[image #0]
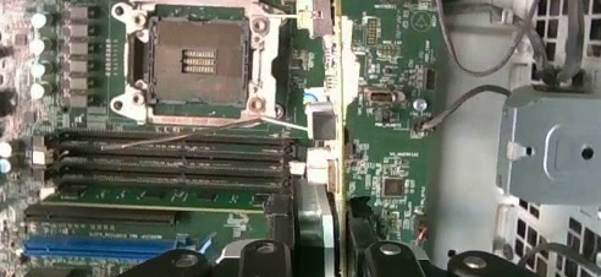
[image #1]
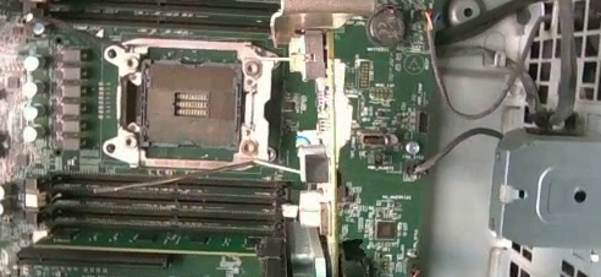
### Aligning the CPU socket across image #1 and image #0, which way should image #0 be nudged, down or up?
down

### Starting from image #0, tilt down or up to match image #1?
up

